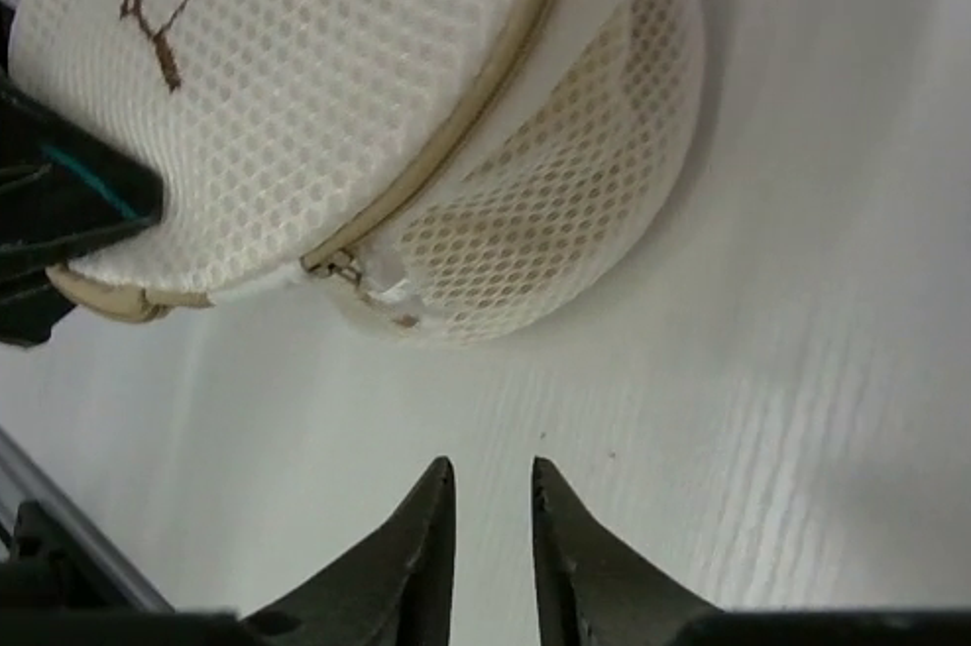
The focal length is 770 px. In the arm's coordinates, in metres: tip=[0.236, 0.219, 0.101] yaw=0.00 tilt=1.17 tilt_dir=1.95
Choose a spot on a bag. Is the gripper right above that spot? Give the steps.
Bag: pixel (329, 75)
Where the gripper would land: (705, 482)
Gap right in the picture ≈ -0.020 m
Gap up in the picture ≈ 0.081 m
Picture right, in the arm's axes = (cos(yaw), sin(yaw)) = (cos(0.00), sin(0.00)) = (1.000, 0.000)
Picture up, in the arm's axes = (-sin(yaw), cos(yaw)) = (0.000, 1.000)
Move = gap right × picture right + gap up × picture up = -0.020 × (1.000, 0.000) + 0.081 × (0.000, 1.000) = (-0.020, 0.081) m
Target = tip + move = (0.236, 0.219) + (-0.020, 0.081) = (0.216, 0.300) m
Distance to move = √((-0.020)² + 0.081²) = 0.083 m
Lined up (within 0.02 m)? 0.083 ≥ 0.02, so no
